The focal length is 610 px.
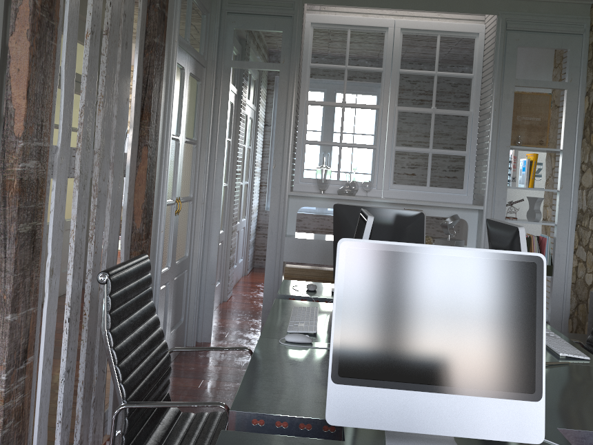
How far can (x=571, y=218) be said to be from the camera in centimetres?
459

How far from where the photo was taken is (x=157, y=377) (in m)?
2.14

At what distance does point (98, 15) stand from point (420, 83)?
123 inches

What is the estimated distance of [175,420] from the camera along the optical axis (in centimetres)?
228

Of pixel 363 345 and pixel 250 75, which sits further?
pixel 250 75

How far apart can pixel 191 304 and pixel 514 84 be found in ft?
9.66

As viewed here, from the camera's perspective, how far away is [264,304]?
476 cm

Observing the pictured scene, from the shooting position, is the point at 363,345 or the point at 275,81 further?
the point at 275,81

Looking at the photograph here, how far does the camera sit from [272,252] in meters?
4.73

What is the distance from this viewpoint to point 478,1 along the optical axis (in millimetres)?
4508

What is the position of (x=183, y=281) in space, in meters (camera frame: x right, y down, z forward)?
(-0.81, 0.43, 4.47)

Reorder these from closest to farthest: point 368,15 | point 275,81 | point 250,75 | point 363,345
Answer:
1. point 363,345
2. point 368,15
3. point 250,75
4. point 275,81

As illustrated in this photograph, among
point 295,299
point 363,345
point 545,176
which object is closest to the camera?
point 363,345

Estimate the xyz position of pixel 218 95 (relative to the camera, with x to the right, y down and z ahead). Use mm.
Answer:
(-602, -974, 4634)

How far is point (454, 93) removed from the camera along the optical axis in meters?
4.92

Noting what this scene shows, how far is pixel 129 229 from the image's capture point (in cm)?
307

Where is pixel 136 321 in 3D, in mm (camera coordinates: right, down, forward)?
(-533, 330, 2077)

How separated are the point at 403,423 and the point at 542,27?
3.96m

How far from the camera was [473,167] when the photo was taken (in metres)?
4.93

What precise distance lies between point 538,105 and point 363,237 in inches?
118

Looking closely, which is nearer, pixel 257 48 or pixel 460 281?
pixel 460 281

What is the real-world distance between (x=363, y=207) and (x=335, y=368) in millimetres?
1737

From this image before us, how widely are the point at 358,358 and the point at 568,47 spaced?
397cm
